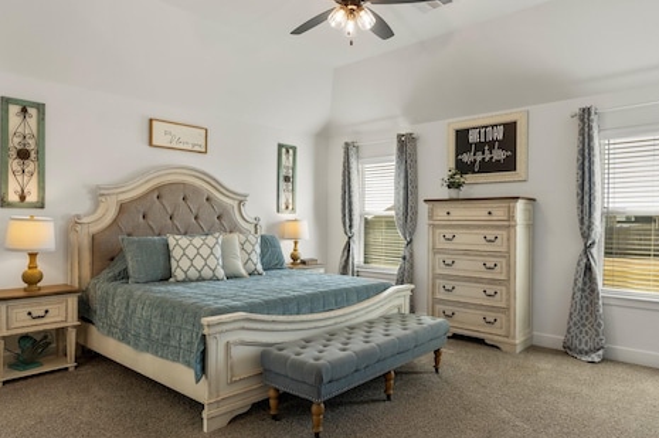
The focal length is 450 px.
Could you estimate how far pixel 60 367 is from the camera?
12.0 feet

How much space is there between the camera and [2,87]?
3771 millimetres

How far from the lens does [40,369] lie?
11.7 feet

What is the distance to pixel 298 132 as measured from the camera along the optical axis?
6.12m

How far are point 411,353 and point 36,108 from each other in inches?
146

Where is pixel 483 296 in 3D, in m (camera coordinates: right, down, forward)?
(1.54, 0.77, 4.44)

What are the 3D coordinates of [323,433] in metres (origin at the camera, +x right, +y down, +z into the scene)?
(-0.03, 1.26, 2.64)

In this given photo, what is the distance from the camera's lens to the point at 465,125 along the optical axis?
5.09m

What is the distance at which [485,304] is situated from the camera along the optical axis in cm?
443

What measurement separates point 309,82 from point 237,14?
1562mm

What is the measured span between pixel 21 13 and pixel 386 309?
3671mm

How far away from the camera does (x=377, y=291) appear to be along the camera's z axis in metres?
3.90

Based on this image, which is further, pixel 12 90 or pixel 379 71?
pixel 379 71

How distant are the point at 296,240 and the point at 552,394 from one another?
3263 mm

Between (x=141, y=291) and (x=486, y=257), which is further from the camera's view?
(x=486, y=257)

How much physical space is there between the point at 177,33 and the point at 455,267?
349cm

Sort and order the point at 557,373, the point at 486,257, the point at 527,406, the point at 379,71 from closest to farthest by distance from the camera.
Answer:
the point at 527,406 < the point at 557,373 < the point at 486,257 < the point at 379,71

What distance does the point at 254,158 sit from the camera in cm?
560

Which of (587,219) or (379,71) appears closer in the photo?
(587,219)

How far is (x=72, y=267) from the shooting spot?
4.08 m

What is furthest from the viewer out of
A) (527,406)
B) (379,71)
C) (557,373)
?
(379,71)

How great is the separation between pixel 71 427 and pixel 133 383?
71 centimetres

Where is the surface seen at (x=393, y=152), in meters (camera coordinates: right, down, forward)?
(0.84, -0.87, 5.89)
